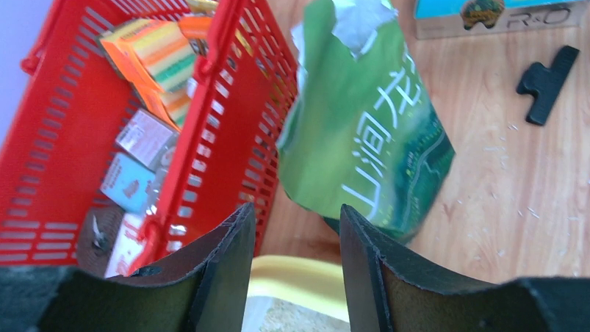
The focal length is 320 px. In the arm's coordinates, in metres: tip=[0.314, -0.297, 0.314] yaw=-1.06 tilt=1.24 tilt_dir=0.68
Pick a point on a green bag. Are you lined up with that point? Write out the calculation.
Green bag: at (366, 152)
Spot straight below the gripper: (400, 252)
Error right in the image: about 0.009 m, after correcting for the viewing angle (in raw pixels, the point is left of the landing spot)
Error up in the image: about 0.067 m
Image right, in the arm's axes = (cos(yaw), sin(yaw)) = (cos(-1.06), sin(-1.06)) = (0.489, -0.872)
Image up, in the arm's axes = (-sin(yaw), cos(yaw)) = (0.872, 0.489)
Move = error right * image right + error up * image up = 0.009 * (0.489, -0.872) + 0.067 * (0.872, 0.489) = (0.063, 0.025) m
New position = tip + move = (0.314, -0.297) + (0.063, 0.025) = (0.377, -0.272) m
Distance to move = sqrt(0.063^2 + 0.025^2) = 0.068 m
Lined up (within 0.02 m)? 0.068 >= 0.02, so no
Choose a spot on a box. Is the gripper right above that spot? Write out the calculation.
Box: at (450, 15)
Spot straight below the gripper: (400, 252)
Error right in the image: about 0.097 m
Error up in the image: about 0.294 m
Image right, in the arm's axes = (cos(yaw), sin(yaw)) = (cos(-1.06), sin(-1.06)) = (0.489, -0.872)
Image up, in the arm's axes = (-sin(yaw), cos(yaw)) = (0.872, 0.489)
Move = error right * image right + error up * image up = 0.097 * (0.489, -0.872) + 0.294 * (0.872, 0.489) = (0.304, 0.059) m
New position = tip + move = (0.314, -0.297) + (0.304, 0.059) = (0.618, -0.238) m
Distance to move = sqrt(0.304^2 + 0.059^2) = 0.310 m
Lined up (within 0.02 m)? 0.310 >= 0.02, so no
